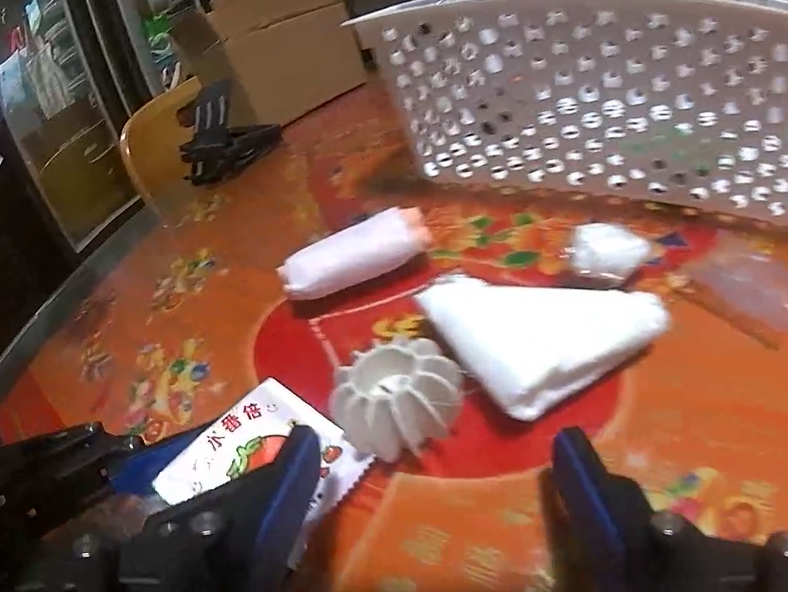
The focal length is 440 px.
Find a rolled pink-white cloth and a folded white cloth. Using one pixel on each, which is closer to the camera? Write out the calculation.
Rolled pink-white cloth: pixel (356, 255), depth ~ 21.0 cm
Folded white cloth: pixel (550, 334), depth ~ 14.4 cm
Depths: 14.4 < 21.0
Closer: folded white cloth
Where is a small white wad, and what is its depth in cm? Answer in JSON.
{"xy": [608, 252], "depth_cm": 17.5}
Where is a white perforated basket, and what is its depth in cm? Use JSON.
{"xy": [622, 111], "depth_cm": 18.0}
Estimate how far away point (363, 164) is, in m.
0.354
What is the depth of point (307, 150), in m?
0.420
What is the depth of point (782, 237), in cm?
18.7
